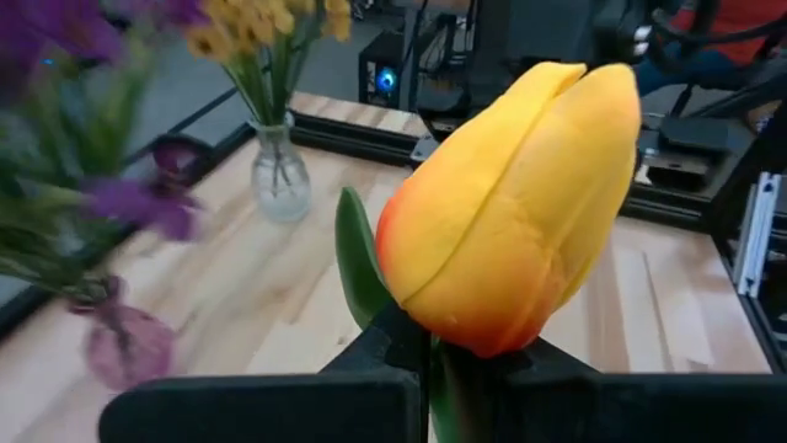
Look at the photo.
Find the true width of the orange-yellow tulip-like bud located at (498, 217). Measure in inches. approximately 1.4 inches
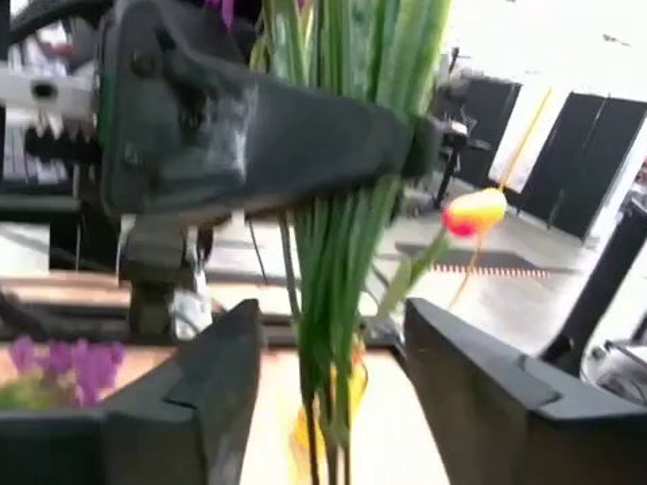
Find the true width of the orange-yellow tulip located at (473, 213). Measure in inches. approximately 1.3 inches
